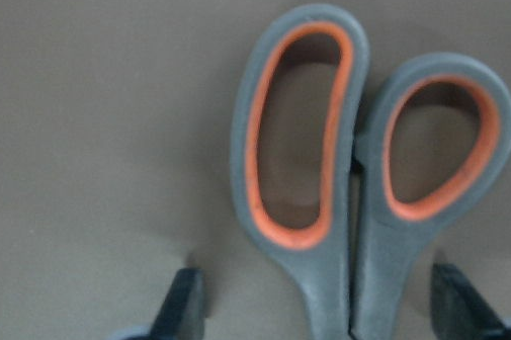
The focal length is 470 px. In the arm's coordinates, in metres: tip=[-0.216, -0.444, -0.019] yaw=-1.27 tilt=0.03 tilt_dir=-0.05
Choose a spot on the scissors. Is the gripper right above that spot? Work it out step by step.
Scissors: pixel (351, 323)
Spot straight below the gripper: (315, 286)
Error right in the image ≈ 0.009 m
Error up in the image ≈ -0.004 m
Image right, in the arm's axes = (cos(yaw), sin(yaw)) = (cos(-1.27), sin(-1.27)) = (0.296, -0.955)
Image up, in the arm's axes = (-sin(yaw), cos(yaw)) = (0.955, 0.296)
Move = error right × image right + error up × image up = 0.009 × (0.296, -0.955) + (-0.004) × (0.955, 0.296) = (-0.001, -0.010) m
New position = tip + move = (-0.216, -0.444) + (-0.001, -0.010) = (-0.217, -0.454) m
Length of the move = √((-0.001)² + (-0.010)²) = 0.010 m
Lined up (within 0.02 m)? 0.010 < 0.02, so yes
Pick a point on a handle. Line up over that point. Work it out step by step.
Handle: pixel (313, 252)
Spot straight below the gripper: (315, 286)
Error right in the image ≈ -0.003 m
Error up in the image ≈ 0.019 m
Image right, in the arm's axes = (cos(yaw), sin(yaw)) = (cos(-1.27), sin(-1.27)) = (0.296, -0.955)
Image up, in the arm's axes = (-sin(yaw), cos(yaw)) = (0.955, 0.296)
Move = error right × image right + error up × image up = -0.003 × (0.296, -0.955) + 0.019 × (0.955, 0.296) = (0.017, 0.008) m
New position = tip + move = (-0.216, -0.444) + (0.017, 0.008) = (-0.199, -0.436) m
Length of the move = √(0.017² + 0.008²) = 0.019 m
Lined up before moving (within 0.02 m)? 0.019 < 0.02, so yes
